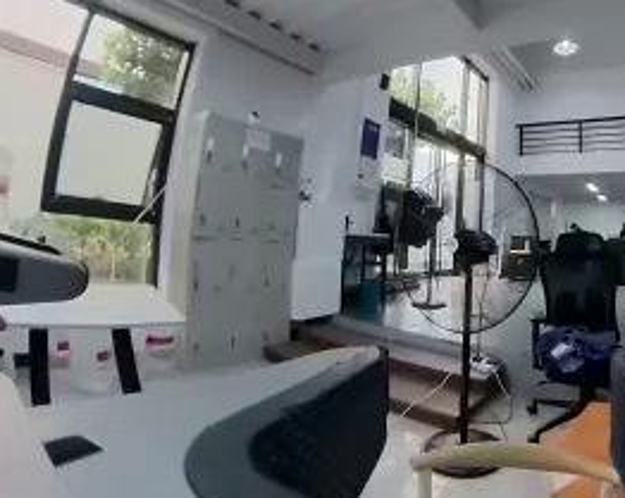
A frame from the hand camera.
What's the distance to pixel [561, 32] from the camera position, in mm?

roughly 1876mm

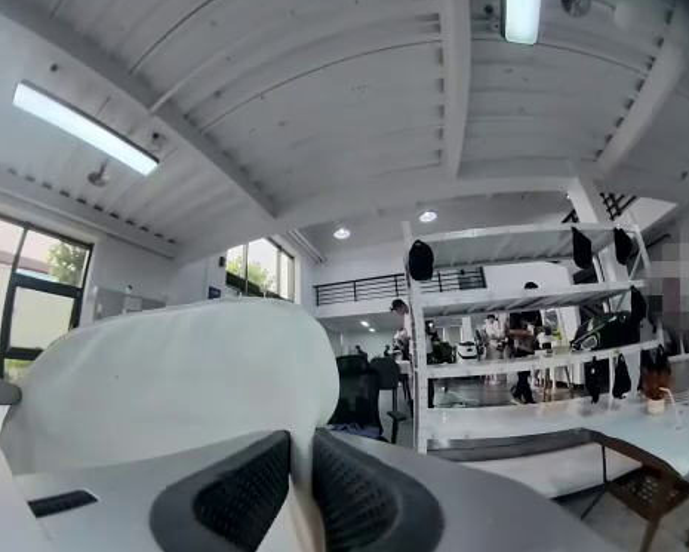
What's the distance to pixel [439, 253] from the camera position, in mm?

roughly 1768mm

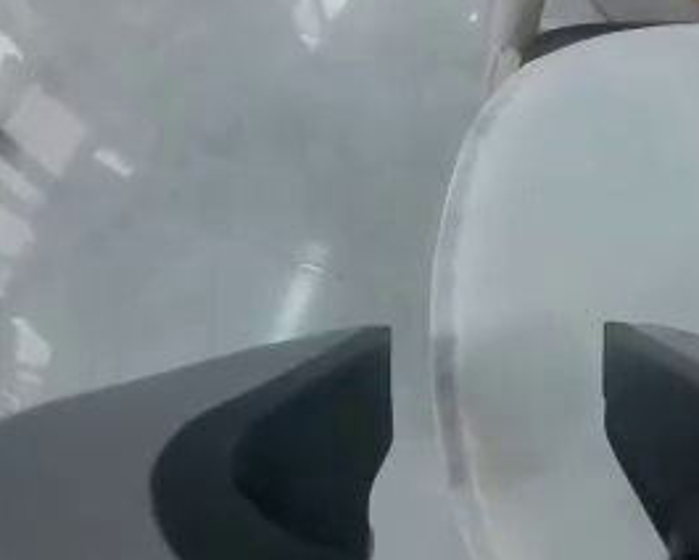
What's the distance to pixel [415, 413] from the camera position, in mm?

roughly 592mm

